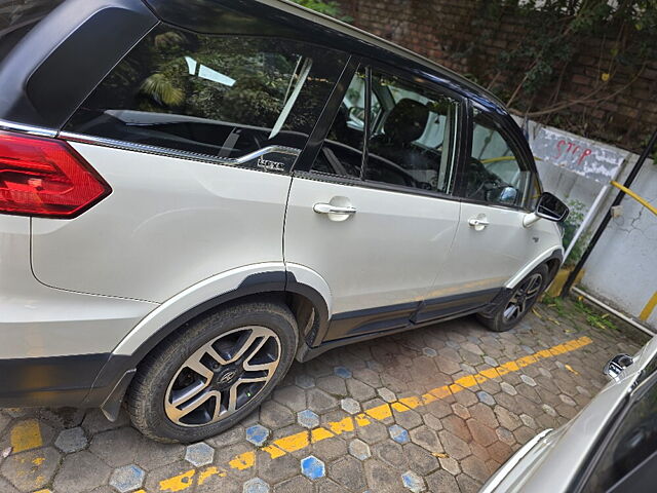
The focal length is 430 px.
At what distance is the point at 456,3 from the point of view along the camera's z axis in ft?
21.7

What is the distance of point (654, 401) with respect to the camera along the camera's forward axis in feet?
4.79

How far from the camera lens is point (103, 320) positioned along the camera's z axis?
54.6 inches

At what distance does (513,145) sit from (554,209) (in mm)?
646

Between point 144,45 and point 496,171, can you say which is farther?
point 496,171

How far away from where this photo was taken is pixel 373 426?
2373mm

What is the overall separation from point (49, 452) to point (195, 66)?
1.68m

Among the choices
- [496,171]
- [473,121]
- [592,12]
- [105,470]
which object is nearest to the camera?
[105,470]

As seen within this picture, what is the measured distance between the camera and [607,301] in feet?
16.1

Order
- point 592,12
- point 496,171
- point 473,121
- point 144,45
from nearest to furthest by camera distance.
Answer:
point 144,45 < point 473,121 < point 496,171 < point 592,12

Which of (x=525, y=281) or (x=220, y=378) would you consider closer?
(x=220, y=378)

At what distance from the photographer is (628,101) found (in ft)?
16.9

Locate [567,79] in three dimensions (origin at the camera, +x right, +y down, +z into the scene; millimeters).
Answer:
(3181, -2223, 5688)

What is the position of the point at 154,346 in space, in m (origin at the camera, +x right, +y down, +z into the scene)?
(-0.63, 0.36, 1.55)

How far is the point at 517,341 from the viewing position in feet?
12.5

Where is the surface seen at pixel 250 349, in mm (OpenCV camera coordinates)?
(-350, 466, 1928)

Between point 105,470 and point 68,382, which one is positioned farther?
point 105,470

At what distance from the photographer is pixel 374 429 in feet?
7.72

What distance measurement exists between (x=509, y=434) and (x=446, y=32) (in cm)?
626

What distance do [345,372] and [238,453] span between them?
923 mm

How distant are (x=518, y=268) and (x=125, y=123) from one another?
2988mm

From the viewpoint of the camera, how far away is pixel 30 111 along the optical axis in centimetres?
115

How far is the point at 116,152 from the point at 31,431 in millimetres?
1410
